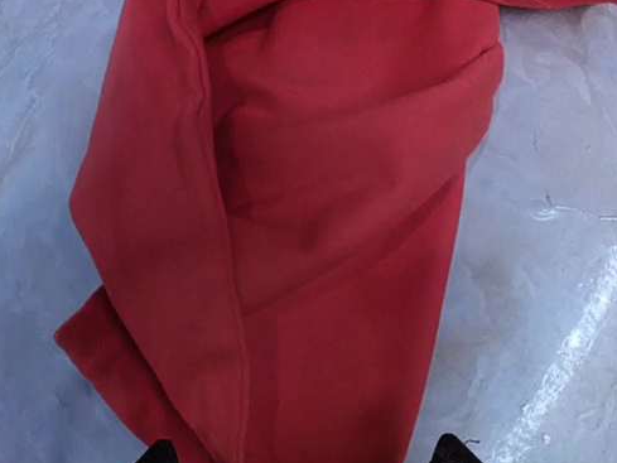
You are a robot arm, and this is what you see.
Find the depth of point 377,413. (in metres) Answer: 0.116
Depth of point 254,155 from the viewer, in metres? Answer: 0.122
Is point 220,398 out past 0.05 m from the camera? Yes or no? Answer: yes
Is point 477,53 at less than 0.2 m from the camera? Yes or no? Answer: yes
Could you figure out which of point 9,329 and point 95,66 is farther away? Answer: point 95,66
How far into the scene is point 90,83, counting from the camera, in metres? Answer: 0.157
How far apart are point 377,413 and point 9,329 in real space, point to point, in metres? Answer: 0.133
